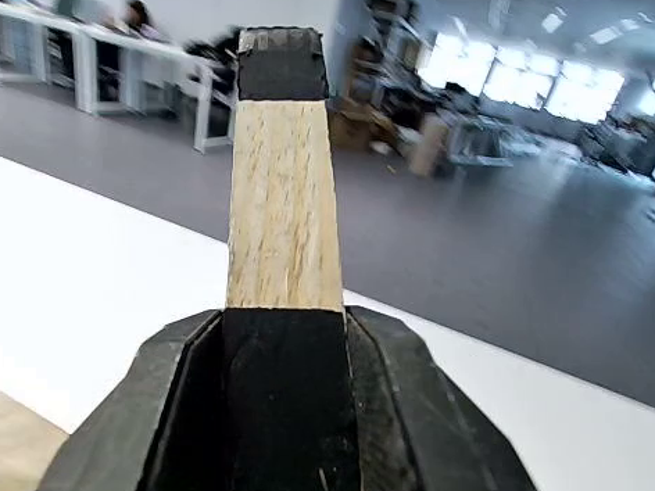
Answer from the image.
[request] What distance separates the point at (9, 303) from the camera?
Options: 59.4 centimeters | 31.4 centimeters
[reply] 31.4 centimeters
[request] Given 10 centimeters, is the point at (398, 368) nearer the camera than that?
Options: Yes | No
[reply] Yes
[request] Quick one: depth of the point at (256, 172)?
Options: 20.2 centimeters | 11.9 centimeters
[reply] 11.9 centimeters
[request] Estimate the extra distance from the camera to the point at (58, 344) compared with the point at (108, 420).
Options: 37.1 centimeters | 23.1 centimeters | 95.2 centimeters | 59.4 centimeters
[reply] 23.1 centimeters
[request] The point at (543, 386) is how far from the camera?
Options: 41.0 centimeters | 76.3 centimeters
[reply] 41.0 centimeters
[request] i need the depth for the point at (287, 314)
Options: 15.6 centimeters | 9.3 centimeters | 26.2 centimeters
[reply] 9.3 centimeters
